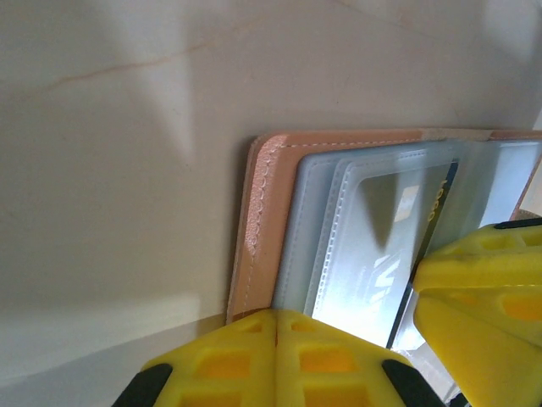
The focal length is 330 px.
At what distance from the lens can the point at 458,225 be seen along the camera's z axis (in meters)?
0.131

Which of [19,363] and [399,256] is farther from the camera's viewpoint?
[399,256]

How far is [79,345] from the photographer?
0.069m

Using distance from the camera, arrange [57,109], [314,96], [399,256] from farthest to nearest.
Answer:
1. [399,256]
2. [314,96]
3. [57,109]

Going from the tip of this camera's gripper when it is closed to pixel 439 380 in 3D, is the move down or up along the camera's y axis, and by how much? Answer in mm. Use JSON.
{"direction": "down", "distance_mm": 101}

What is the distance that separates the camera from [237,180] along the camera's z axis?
0.243ft

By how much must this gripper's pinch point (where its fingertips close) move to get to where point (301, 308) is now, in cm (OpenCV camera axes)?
(0.7, -0.6, -0.2)

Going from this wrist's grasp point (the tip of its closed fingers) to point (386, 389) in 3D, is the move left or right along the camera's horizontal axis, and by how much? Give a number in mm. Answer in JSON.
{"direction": "right", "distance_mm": 18}

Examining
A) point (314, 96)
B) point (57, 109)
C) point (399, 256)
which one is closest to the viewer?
point (57, 109)

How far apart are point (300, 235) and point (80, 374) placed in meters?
0.058

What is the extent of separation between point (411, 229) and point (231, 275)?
0.198ft

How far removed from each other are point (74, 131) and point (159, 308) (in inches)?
1.71

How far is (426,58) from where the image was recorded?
0.303ft

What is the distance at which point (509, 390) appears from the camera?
8.4 cm

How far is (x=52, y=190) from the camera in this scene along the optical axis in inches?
2.15

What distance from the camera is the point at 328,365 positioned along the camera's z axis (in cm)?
7.2

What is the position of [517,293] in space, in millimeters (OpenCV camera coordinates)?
(70, 26, 94)

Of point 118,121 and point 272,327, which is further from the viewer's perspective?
point 272,327

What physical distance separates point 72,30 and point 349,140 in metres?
0.059

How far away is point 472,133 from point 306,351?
97mm

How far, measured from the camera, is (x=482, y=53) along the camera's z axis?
10.6cm

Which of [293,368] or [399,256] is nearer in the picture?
[293,368]

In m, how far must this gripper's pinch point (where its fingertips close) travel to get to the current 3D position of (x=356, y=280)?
0.027

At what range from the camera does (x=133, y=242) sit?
0.066 metres

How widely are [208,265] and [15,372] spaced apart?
42 mm

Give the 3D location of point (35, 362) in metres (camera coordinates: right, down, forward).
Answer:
(-0.047, 0.032, 0.065)

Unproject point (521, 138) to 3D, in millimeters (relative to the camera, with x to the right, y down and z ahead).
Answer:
(107, -28, 142)
